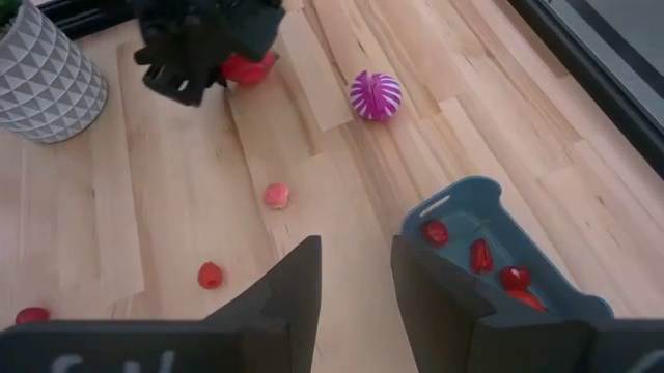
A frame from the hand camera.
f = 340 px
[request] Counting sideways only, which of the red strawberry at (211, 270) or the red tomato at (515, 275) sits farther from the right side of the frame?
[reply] the red strawberry
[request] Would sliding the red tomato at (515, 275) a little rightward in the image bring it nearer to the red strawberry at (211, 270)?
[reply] no
